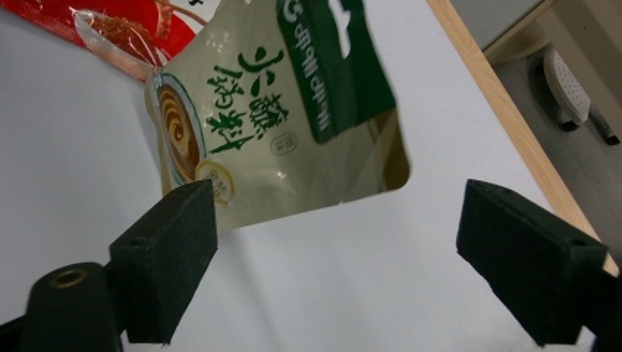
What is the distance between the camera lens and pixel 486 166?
13.95 inches

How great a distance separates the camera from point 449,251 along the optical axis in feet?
0.965

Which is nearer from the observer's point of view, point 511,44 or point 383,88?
point 383,88

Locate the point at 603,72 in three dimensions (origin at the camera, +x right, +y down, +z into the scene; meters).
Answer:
(0.994, -0.350, 1.075)

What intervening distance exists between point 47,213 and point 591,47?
150.1 cm

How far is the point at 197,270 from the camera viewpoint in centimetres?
8.5

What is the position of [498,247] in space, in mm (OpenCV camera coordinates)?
(48, 18, 80)

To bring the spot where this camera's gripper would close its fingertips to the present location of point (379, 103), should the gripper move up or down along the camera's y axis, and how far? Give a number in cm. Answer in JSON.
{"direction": "up", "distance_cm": 3.2}

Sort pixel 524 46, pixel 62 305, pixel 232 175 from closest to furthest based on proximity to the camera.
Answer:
pixel 62 305
pixel 232 175
pixel 524 46

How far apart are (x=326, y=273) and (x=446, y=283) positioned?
0.380ft

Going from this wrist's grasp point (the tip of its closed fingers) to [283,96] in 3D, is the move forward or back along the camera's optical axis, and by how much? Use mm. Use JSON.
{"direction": "forward", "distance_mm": 40}

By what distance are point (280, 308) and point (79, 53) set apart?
0.237m

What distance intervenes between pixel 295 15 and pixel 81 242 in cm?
18.2

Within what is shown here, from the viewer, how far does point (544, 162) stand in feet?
1.421

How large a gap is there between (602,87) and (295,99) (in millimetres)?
1405

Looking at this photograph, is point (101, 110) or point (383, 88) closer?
point (383, 88)

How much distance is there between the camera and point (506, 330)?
0.937ft

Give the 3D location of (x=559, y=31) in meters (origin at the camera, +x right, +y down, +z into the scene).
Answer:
(0.896, -0.518, 1.137)

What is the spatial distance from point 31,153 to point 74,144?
0.023m

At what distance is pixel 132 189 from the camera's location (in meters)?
0.215

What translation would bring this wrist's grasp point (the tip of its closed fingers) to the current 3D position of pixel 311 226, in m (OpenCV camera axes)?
(-0.008, 0.034, 0.141)

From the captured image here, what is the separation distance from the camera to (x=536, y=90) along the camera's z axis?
1.603 metres

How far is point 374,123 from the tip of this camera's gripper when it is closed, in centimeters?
2.9

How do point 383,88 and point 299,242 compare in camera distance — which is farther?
point 299,242

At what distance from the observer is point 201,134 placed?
18.2 centimetres

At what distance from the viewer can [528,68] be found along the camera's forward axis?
1654 mm

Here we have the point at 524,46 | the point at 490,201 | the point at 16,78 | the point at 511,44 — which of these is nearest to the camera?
the point at 490,201
